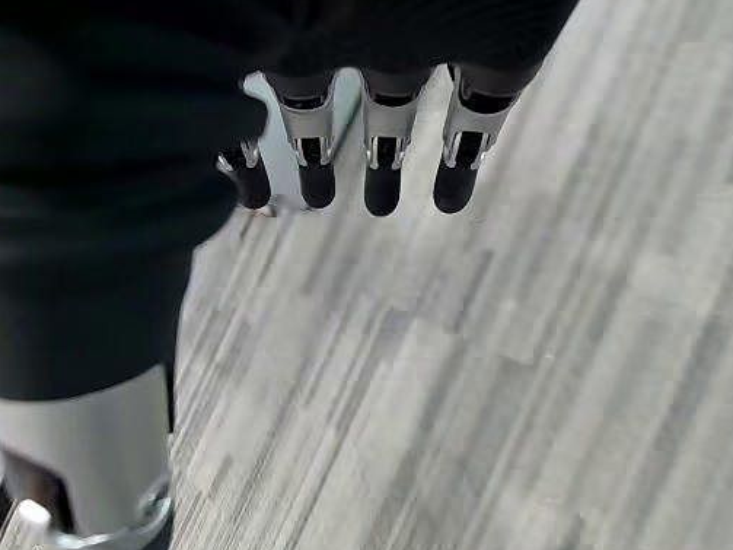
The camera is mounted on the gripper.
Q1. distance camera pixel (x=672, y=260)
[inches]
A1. 21.7in.

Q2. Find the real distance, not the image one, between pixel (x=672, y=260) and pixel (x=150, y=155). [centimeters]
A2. 62.0cm.

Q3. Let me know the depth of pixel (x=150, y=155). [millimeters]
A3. 60mm.

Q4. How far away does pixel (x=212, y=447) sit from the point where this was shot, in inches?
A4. 34.0in.

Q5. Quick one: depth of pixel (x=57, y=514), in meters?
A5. 0.069m.

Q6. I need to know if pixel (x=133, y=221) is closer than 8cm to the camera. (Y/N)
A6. Y.

